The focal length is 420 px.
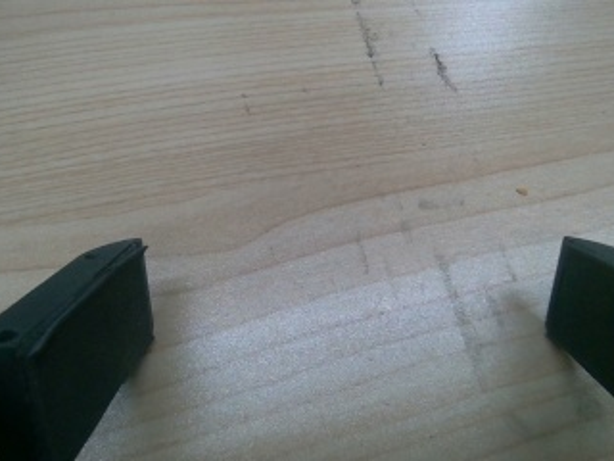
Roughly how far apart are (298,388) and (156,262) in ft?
0.155

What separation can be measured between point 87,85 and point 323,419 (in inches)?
4.81

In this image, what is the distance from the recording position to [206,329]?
97 mm

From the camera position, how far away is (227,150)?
0.396 ft

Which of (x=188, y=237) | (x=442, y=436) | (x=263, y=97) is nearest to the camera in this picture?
(x=442, y=436)

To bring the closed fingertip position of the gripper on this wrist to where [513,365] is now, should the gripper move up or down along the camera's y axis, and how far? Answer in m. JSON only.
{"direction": "down", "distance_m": 0.023}

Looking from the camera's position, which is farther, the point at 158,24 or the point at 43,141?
the point at 158,24

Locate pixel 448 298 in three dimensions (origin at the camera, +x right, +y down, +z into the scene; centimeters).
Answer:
(3.4, 1.6, 10.0)

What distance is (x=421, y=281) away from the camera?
0.102 metres

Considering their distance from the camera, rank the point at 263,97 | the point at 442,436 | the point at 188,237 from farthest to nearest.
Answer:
the point at 263,97 > the point at 188,237 > the point at 442,436

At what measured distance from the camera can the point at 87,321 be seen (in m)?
0.065

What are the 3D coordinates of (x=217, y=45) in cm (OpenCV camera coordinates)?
(-3.0, -6.3, 14.1)

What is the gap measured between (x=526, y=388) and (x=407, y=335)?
0.091 ft

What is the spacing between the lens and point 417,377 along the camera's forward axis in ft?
0.302

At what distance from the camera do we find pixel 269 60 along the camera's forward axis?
137 millimetres

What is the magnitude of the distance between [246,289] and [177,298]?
17mm

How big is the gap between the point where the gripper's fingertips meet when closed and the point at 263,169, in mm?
33

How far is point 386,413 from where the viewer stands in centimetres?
8.9

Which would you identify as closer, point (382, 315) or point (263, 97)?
point (382, 315)

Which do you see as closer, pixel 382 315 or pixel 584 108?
pixel 382 315

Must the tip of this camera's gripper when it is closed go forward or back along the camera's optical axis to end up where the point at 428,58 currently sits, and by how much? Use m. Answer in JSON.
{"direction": "forward", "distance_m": 0.024}

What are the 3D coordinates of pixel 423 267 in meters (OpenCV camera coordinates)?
(0.029, 0.009, 0.104)

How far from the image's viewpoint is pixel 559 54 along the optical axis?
138mm

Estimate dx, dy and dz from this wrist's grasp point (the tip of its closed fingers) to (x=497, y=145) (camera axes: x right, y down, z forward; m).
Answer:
(0.046, -0.032, 0.008)

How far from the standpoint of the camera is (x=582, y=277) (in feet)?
0.255

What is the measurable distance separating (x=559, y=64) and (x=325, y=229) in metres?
0.099

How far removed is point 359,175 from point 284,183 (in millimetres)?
21
